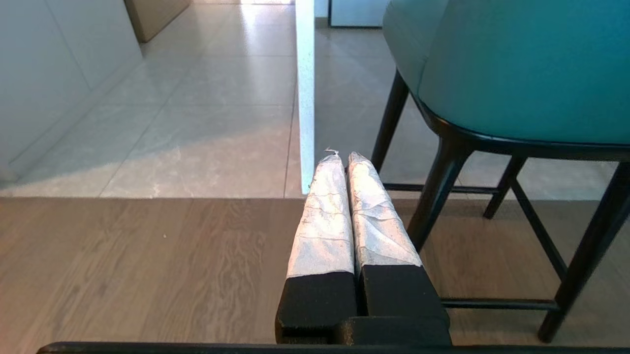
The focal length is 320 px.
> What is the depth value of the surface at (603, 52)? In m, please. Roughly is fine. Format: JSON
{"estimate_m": 0.28}
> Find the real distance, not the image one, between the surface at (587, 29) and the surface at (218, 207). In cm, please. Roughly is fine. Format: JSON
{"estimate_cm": 94}
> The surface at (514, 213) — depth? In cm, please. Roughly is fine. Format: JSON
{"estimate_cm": 101}
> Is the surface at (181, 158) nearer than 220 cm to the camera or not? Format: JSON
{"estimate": true}
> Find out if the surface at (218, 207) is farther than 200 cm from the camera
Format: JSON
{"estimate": false}
